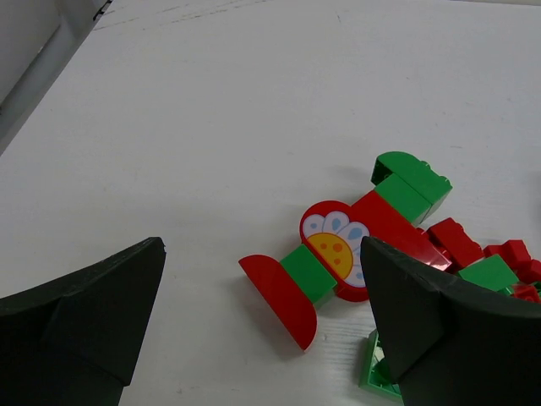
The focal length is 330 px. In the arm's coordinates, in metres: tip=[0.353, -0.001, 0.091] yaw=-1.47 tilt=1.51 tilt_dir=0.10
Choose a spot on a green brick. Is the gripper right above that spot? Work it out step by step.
Green brick: pixel (303, 266)
Where the gripper would land: (261, 286)
Offset right in the picture ≈ 0.024 m
Offset up in the picture ≈ 0.011 m
Picture right, in the arm's axes = (cos(yaw), sin(yaw)) = (cos(-1.47), sin(-1.47)) = (0.101, -0.995)
Picture up, in the arm's axes = (-sin(yaw), cos(yaw)) = (0.995, 0.101)
Move = offset right · picture right + offset up · picture up = 0.024 · (0.101, -0.995) + 0.011 · (0.995, 0.101) = (0.013, -0.023) m
New position = tip + move = (0.353, -0.001) + (0.013, -0.023) = (0.366, -0.024) m
Length of the move = √(0.013² + (-0.023)²) = 0.026 m
Lined up (within 0.02 m)? 0.026 ≥ 0.02, so no
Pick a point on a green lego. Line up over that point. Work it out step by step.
Green lego: pixel (414, 207)
Where the gripper would land: (261, 286)
Offset right in the picture ≈ 0.094 m
Offset up in the picture ≈ 0.043 m
Picture right, in the arm's axes = (cos(yaw), sin(yaw)) = (cos(-1.47), sin(-1.47)) = (0.101, -0.995)
Picture up, in the arm's axes = (-sin(yaw), cos(yaw)) = (0.995, 0.101)
Move = offset right · picture right + offset up · picture up = 0.094 · (0.101, -0.995) + 0.043 · (0.995, 0.101) = (0.052, -0.089) m
New position = tip + move = (0.353, -0.001) + (0.052, -0.089) = (0.405, -0.090) m
Length of the move = √(0.052² + (-0.089)²) = 0.103 m
Already lined up (within 0.02 m)? 0.103 ≥ 0.02, so no
